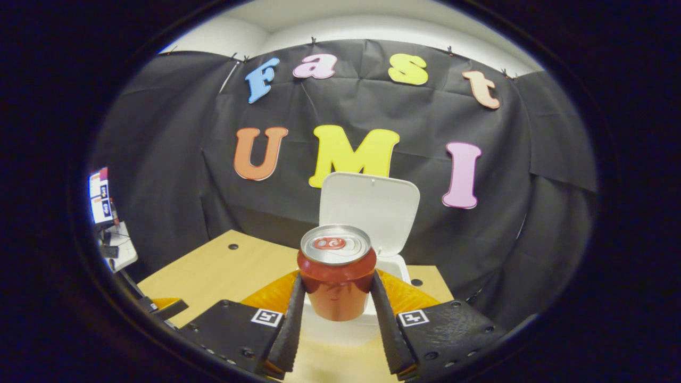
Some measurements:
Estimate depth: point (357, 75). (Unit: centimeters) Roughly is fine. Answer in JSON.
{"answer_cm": 59}
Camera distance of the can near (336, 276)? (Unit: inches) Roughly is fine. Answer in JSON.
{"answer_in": 4}
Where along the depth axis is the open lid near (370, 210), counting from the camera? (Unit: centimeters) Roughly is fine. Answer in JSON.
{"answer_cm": 34}
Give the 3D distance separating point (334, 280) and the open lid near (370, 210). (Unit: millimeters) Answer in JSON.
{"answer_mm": 249}
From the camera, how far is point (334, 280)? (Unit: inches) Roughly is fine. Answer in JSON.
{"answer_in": 4}
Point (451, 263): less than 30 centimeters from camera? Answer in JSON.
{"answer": false}
